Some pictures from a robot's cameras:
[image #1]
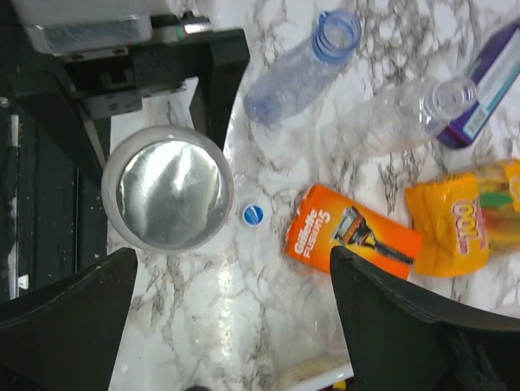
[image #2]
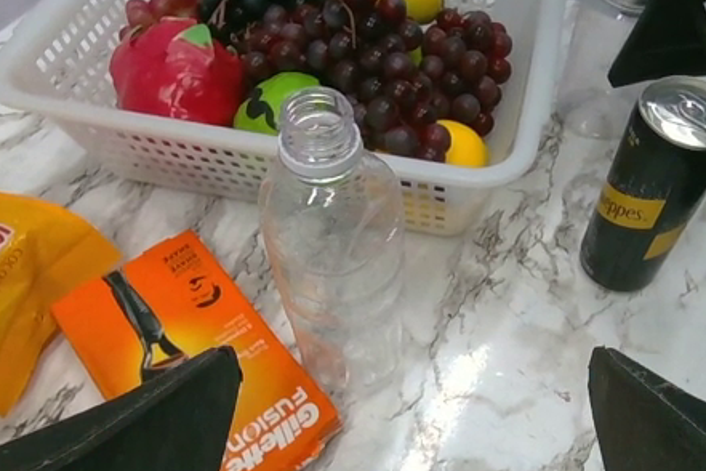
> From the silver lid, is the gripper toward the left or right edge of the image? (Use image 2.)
left
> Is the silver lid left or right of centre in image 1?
left
